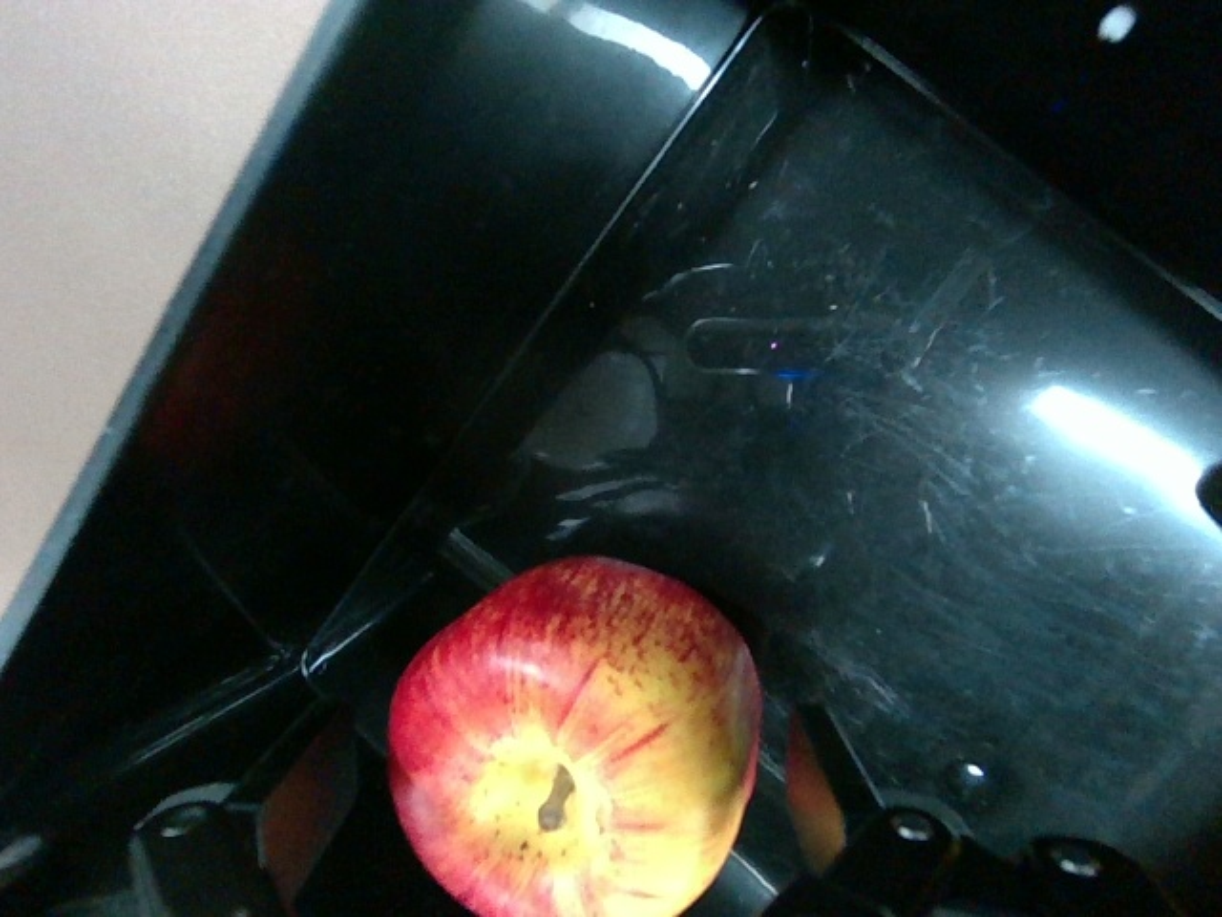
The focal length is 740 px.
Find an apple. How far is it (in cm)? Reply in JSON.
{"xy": [575, 725], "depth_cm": 12.2}
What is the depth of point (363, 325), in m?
0.12
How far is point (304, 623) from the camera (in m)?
0.20
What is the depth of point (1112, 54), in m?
0.11
